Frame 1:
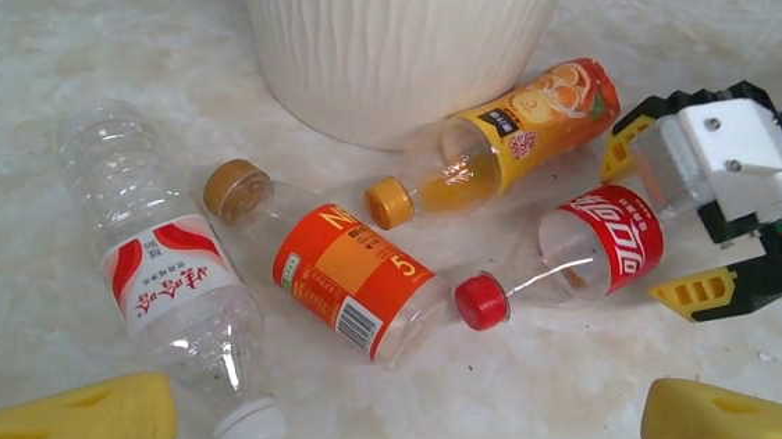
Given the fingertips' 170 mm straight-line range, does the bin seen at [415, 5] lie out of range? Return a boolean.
true
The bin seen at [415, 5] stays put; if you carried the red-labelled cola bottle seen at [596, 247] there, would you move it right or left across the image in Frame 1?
left
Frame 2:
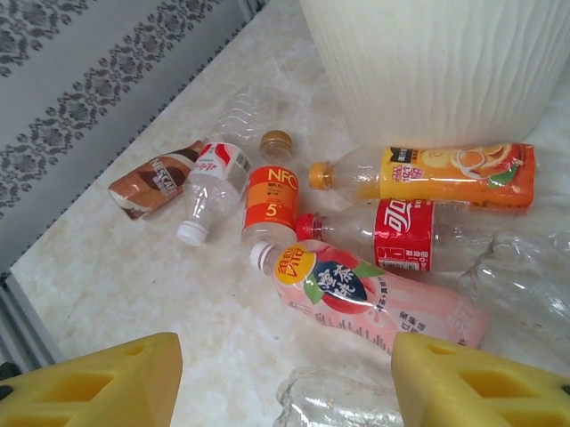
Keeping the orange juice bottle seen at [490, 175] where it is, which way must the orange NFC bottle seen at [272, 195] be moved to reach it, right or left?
right
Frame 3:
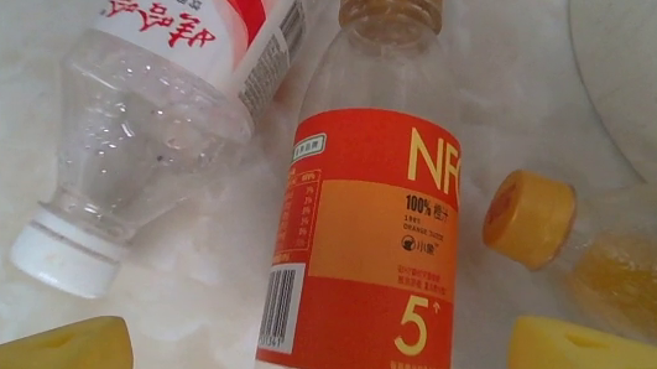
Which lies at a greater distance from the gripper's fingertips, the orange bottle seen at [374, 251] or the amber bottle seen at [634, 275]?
the amber bottle
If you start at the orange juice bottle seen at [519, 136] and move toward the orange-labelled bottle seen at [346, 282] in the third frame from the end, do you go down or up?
down
